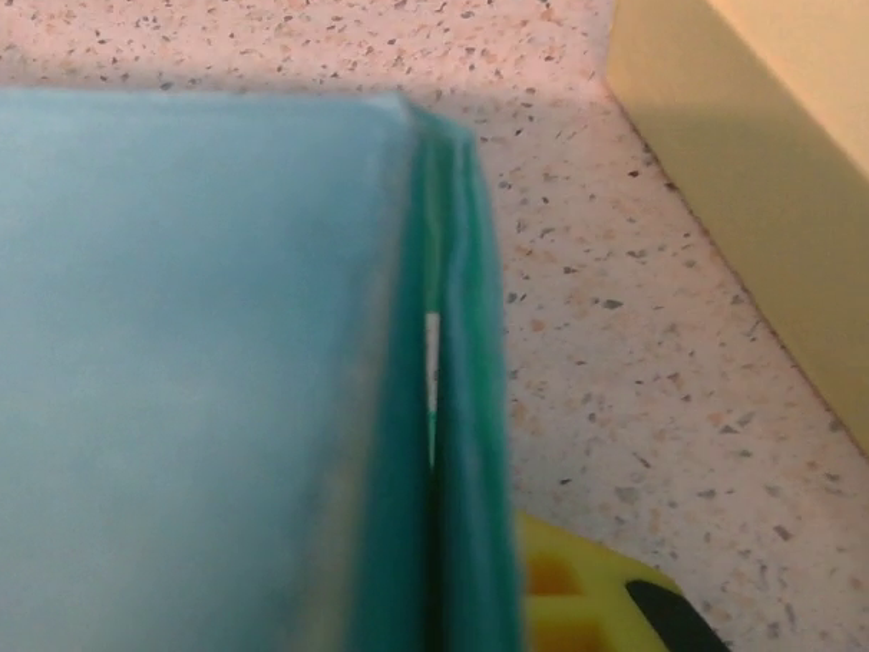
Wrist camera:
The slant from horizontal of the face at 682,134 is 88 deg.
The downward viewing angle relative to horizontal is 72 deg.
